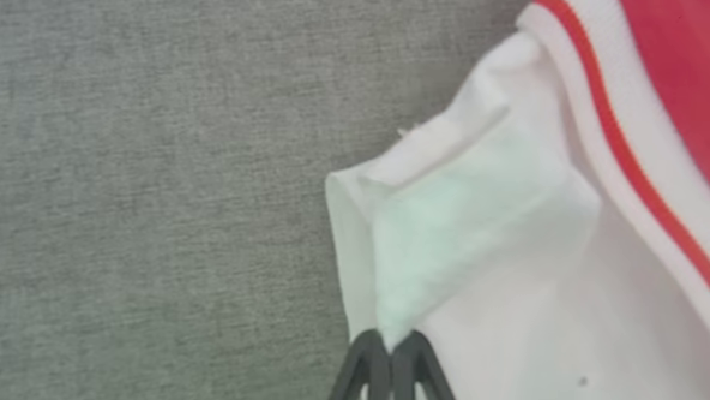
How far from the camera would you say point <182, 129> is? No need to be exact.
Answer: 14cm
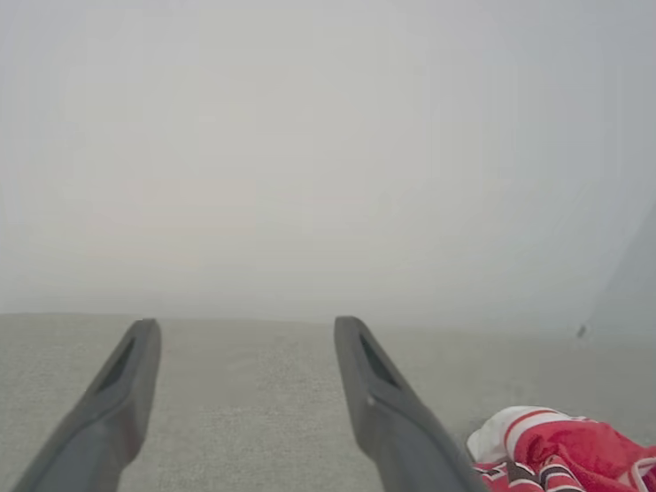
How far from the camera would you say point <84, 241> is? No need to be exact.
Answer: 51cm
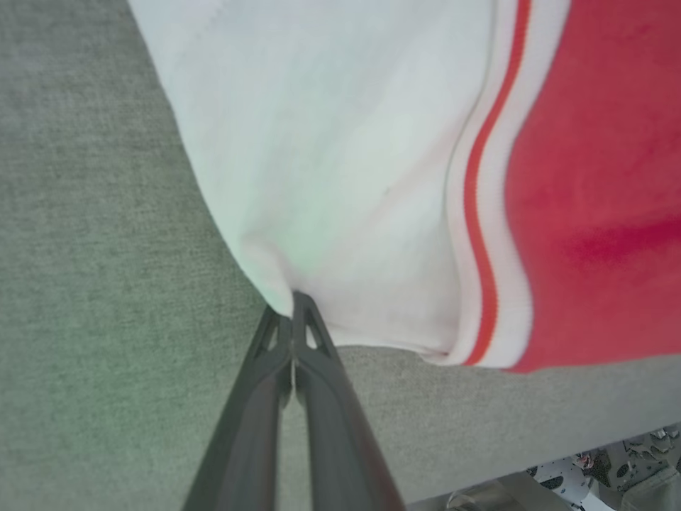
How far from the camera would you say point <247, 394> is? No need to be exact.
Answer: 6cm
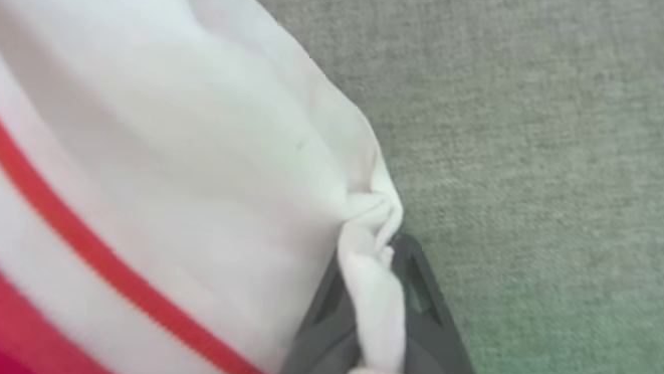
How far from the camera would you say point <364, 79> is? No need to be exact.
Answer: 10cm
